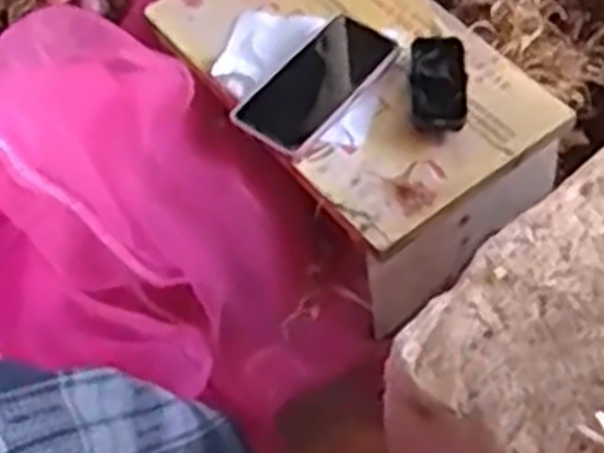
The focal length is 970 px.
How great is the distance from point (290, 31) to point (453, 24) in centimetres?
16.3

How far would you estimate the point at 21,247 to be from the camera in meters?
0.807

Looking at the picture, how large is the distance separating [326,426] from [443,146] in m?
0.257

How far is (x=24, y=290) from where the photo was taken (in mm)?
781

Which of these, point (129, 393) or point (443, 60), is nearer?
point (129, 393)

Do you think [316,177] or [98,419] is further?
[316,177]

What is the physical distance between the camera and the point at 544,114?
85.7 centimetres

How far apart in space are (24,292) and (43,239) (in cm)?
4.9

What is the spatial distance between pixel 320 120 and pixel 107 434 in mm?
461

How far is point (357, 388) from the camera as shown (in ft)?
2.701

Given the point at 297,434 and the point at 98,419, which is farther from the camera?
the point at 297,434

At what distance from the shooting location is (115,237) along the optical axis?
0.803 m

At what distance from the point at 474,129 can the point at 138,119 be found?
11.62 inches

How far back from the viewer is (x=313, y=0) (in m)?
0.977

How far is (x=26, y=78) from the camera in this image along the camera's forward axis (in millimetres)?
850

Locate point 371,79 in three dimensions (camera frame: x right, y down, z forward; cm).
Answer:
(6.4, -13.5, 89.1)

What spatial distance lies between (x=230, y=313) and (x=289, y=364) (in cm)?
6.9

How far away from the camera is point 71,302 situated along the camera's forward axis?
78.7 cm

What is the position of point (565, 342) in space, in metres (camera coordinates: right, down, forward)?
(0.161, 0.071, 0.583)

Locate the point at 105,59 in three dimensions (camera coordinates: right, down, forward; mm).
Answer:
(-172, -150, 891)

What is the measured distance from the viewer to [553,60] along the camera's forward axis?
91.0 cm
